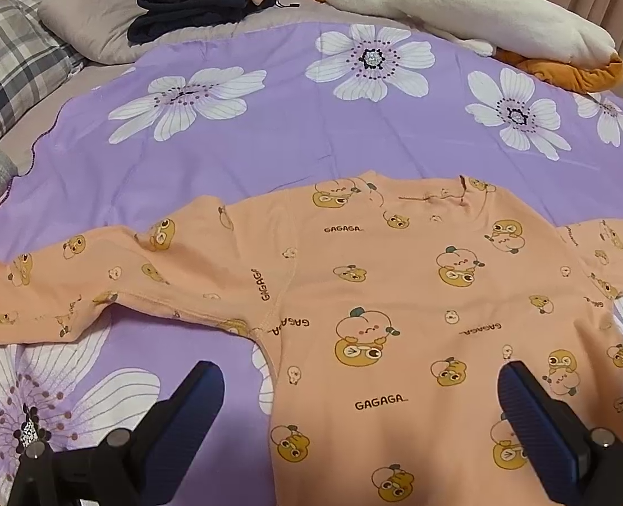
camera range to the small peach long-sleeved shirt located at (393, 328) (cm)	23.6
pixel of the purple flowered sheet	(264, 127)
